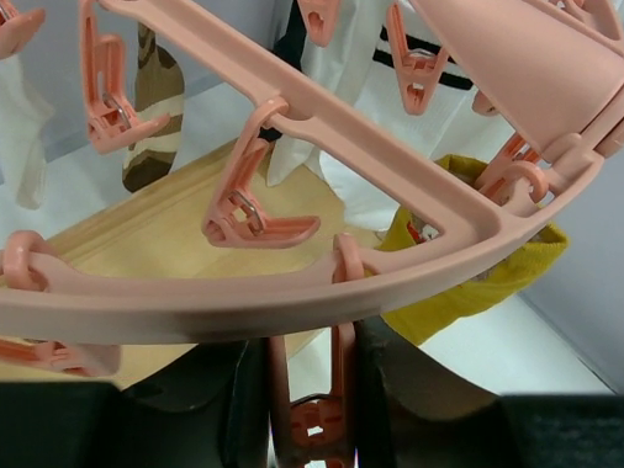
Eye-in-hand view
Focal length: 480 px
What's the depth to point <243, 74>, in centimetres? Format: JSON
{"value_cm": 12.3}
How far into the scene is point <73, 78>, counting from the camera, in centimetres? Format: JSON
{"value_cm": 54.3}
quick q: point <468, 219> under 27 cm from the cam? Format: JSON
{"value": true}
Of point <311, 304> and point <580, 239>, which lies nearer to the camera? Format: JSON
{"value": "point <311, 304>"}
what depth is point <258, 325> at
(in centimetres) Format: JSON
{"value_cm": 8.9}
